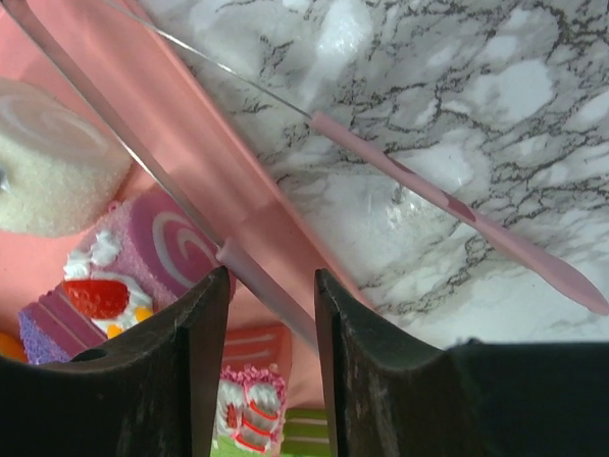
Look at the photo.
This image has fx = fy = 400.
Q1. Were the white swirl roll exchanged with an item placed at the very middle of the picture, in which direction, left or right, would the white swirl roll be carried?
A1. right

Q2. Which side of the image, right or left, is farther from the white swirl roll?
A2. right

